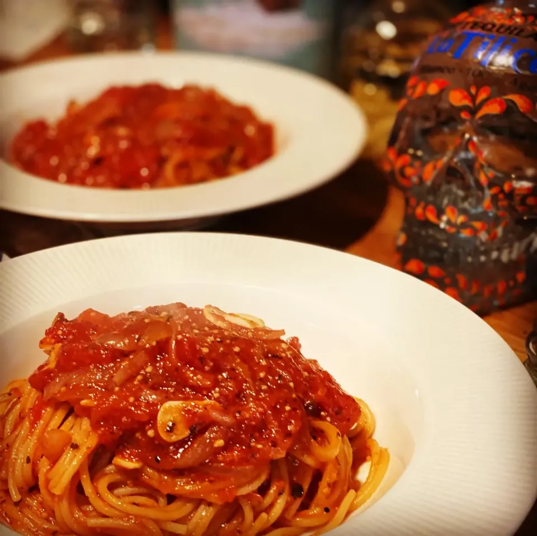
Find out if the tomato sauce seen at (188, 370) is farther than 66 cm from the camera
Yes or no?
No
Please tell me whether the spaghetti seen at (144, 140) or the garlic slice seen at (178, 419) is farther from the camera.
The spaghetti
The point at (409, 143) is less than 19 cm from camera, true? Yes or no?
No
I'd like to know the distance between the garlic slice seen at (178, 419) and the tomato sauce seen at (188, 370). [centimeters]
2.0 cm
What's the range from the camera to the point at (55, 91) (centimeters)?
66.0 cm
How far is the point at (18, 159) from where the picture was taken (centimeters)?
59.5 cm
